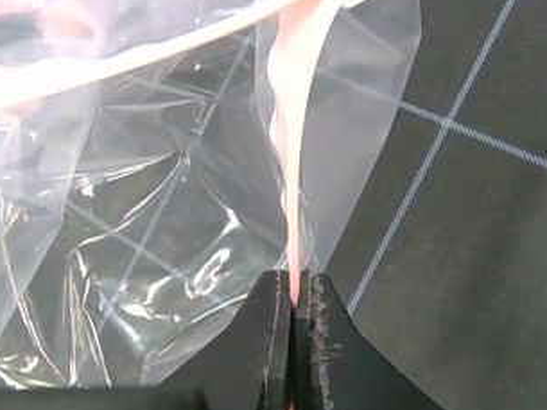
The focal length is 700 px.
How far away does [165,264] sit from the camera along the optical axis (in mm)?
311

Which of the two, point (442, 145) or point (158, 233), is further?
point (158, 233)

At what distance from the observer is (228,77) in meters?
0.303

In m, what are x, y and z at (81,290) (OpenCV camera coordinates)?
(-0.087, 0.039, 0.323)

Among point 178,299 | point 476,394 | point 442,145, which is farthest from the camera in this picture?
point 178,299

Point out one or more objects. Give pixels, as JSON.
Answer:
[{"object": "pink-red zipper", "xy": [291, 120]}]

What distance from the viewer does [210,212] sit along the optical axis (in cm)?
30.2

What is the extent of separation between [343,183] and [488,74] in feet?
0.233

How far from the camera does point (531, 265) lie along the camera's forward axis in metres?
0.247

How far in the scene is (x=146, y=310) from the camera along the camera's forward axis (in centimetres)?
31.3

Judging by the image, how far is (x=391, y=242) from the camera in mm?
272

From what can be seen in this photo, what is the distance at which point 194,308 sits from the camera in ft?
1.001

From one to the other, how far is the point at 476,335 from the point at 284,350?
16.5 cm

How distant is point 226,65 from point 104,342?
13.5cm

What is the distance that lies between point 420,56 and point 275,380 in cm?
21.6

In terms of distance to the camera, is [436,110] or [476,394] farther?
[436,110]

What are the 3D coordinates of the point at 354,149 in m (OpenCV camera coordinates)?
(0.033, -0.022, 0.282)

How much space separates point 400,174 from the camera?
10.87 inches
